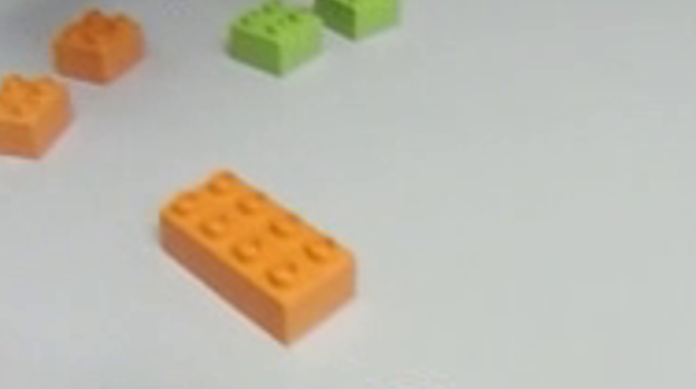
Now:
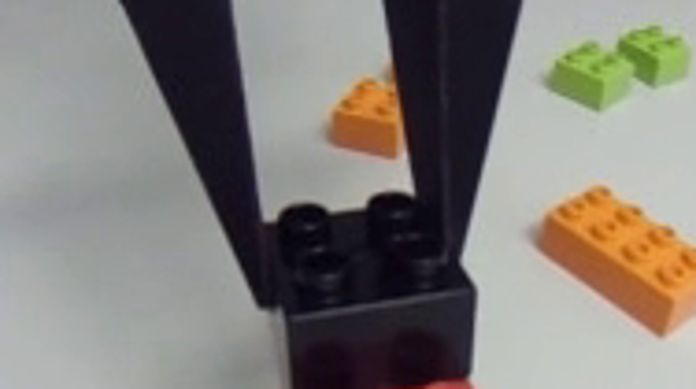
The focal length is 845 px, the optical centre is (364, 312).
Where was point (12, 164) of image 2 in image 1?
out of view
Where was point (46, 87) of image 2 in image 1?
out of view
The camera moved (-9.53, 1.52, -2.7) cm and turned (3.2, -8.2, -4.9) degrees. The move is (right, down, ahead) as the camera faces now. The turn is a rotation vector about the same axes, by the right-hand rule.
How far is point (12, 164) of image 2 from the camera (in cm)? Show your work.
Match in image 1: out of view, so can't triangulate
Estimated depth: about 37.6 cm
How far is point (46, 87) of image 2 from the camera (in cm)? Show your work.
Match in image 1: out of view, so can't triangulate
Estimated depth: about 43.4 cm
